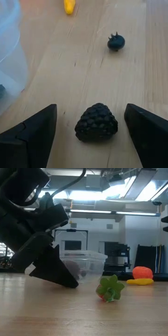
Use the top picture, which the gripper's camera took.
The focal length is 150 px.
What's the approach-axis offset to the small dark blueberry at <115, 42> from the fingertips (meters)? 0.042
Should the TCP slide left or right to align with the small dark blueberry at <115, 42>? right
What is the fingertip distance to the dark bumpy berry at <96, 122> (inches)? 0.6
